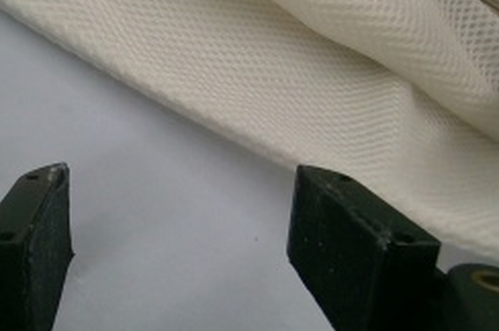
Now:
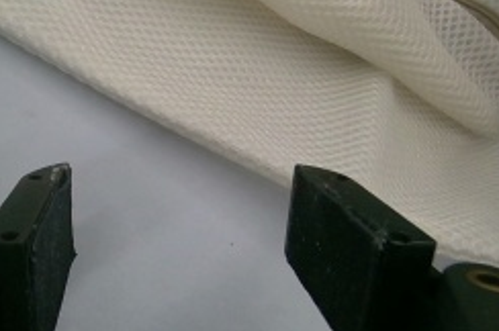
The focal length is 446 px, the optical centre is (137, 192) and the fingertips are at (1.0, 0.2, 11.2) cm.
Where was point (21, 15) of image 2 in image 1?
[59, 14]
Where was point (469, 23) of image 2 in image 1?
[497, 29]
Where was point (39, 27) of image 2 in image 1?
[76, 26]
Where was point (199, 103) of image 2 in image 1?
[229, 101]
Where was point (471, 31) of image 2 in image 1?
[498, 37]
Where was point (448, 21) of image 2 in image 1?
[476, 26]
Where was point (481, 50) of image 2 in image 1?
out of view
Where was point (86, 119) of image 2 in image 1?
[115, 115]
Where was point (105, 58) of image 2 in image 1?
[138, 56]
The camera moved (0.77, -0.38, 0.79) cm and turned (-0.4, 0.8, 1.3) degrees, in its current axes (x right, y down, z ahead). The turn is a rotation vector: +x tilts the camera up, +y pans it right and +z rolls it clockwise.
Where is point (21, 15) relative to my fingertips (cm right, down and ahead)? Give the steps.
Match in image 1: (59, 14)
Lens distortion: small
Without the rotation = (59, 14) rotated by (0.4, -0.8, -1.3) degrees = (48, 12)
Parallax in x = 48 − 21 = 27 px
Pixels from centre = 48 − 137 = -89 px
Depth = (focal length × move right − pixels from centre × move ahead) / parallax = (446 × 0.77 − (-89) × 0.79) / 27 = (343.42 − (-70.31)) / 27 = 413.73 / 27 = 15.3 cm
Right of the camera = (x − centre x) × depth / focal length = (21 − 137) × 15.3 / 446 = -4.0 cm
Down from the camera = (y − centre y) × depth / focal length = (15 − 192) × 15.3 / 446 = -6.1 cm
Offset = (right, down, depth) − fingertips = (-4.0, -6.1, 15.3) − (1.0, 0.2, 11.2) = (-5.0, -6.3, 4.1) cm
Is that point where the fingertips would close? no
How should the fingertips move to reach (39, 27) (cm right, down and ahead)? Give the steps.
Match in image 1: (76, 26)
Lens distortion: small
Without the rotation = (76, 26) rotated by (0.4, -0.8, -1.3) degrees = (66, 24)
Parallax in x = 66 − 39 = 27 px
Pixels from centre = 66 − 137 = -71 px
Depth = (focal length × move right − pixels from centre × move ahead) / parallax = (446 × 0.77 − (-71) × 0.79) / 27 = (343.42 − (-56.09)) / 27 = 399.51 / 27 = 14.8 cm
Right of the camera = (x − centre x) × depth / focal length = (39 − 137) × 14.8 / 446 = -3.3 cm
Down from the camera = (y − centre y) × depth / focal length = (27 − 192) × 14.8 / 446 = -5.5 cm
Offset = (right, down, depth) − fingertips = (-3.3, -5.5, 14.8) − (1.0, 0.2, 11.2) = (-4.3, -5.7, 3.6) cm
Is that point where the fingertips would close? no
